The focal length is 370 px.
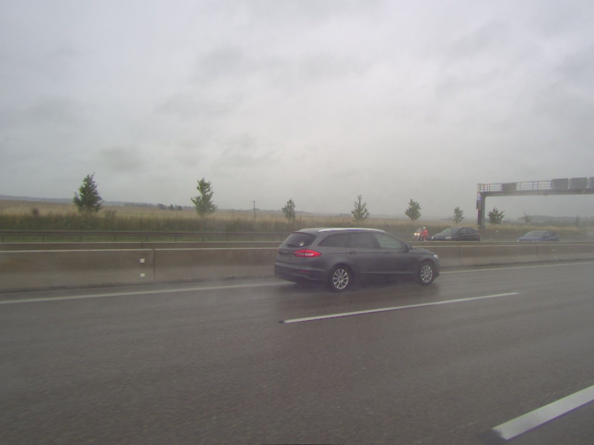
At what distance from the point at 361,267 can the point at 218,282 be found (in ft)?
11.5

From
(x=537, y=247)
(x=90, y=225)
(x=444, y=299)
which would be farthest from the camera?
(x=90, y=225)

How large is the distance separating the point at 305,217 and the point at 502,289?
29089 mm

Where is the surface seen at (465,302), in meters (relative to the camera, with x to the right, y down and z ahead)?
(3.34, 1.51, 7.16)

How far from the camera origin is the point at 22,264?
8.11 meters

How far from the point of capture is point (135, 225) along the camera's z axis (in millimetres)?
28431

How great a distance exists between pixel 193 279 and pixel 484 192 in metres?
50.1

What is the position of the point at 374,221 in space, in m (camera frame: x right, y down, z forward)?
(8.91, -0.12, 41.64)

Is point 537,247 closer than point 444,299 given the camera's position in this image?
No

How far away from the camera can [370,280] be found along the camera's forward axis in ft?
28.8

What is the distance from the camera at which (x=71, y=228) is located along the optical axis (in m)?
23.8

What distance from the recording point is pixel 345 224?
38752 millimetres

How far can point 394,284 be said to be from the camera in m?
9.24

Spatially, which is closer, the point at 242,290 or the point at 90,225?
the point at 242,290

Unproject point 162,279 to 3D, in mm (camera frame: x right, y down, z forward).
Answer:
(-3366, 1365, 9241)

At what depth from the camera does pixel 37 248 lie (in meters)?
9.86

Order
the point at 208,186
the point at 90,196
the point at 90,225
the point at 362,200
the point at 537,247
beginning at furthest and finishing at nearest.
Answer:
the point at 362,200, the point at 208,186, the point at 90,196, the point at 90,225, the point at 537,247

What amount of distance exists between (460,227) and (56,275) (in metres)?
49.3

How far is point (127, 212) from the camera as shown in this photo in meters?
29.3

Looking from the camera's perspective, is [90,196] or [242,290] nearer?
[242,290]

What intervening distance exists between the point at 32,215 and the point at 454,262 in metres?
27.1

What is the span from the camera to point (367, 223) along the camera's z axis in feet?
133

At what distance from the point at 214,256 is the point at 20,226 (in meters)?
24.7
